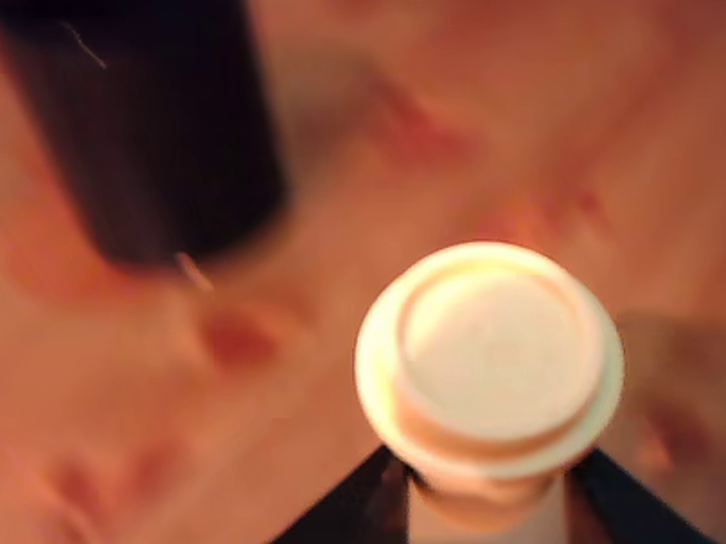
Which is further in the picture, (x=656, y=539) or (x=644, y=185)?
(x=644, y=185)

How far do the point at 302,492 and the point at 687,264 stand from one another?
0.547ft

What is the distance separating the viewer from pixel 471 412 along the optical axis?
10.3cm

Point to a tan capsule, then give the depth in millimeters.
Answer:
(489, 365), 107 millimeters

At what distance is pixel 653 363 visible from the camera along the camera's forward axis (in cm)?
27.3

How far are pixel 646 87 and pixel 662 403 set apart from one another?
0.183m

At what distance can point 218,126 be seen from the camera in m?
0.279

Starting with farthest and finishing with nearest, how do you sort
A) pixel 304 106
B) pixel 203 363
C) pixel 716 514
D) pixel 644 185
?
pixel 304 106 > pixel 644 185 > pixel 203 363 > pixel 716 514

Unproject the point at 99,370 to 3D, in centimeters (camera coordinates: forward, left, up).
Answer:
(29.0, 8.9, -3.4)

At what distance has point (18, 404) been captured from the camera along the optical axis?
28.3 centimetres

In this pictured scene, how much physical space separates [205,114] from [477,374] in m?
0.190

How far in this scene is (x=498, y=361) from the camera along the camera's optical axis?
0.108 m

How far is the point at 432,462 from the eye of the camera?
0.104 metres

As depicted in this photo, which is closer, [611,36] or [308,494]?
[308,494]

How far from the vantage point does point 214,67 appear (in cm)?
26.5

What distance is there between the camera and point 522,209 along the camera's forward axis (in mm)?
331

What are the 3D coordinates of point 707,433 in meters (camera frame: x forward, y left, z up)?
(0.253, -0.110, -0.052)

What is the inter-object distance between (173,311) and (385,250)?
82 mm
